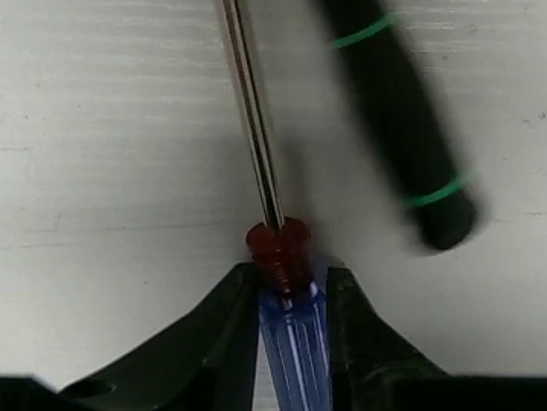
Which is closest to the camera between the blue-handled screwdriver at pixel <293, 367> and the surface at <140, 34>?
the blue-handled screwdriver at pixel <293, 367>

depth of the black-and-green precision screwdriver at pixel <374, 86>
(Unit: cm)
~11.8 cm

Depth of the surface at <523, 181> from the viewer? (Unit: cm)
~13.4 cm

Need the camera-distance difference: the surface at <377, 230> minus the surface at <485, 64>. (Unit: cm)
~2.2 cm

